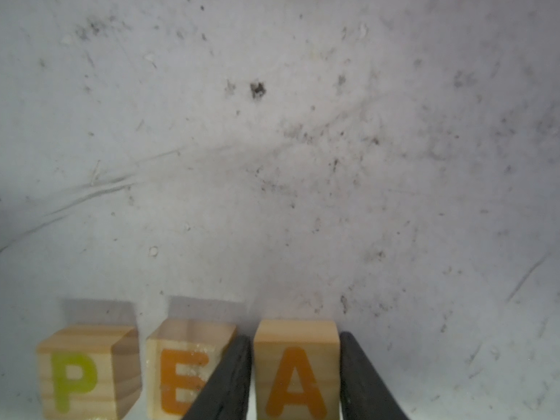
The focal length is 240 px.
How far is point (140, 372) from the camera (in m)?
0.105
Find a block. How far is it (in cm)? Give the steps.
Position in the image: (296, 347)
Edge pixels: (255, 371), (339, 371)
Apparent span = 339 − 255 = 84 px
Actual span ≈ 3.0 cm
Depth = focal length × actual span ÷ apparent span = 240 × 3.0 ÷ 84 = 8.6 cm
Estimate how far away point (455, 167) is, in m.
0.090
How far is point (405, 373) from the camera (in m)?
0.098
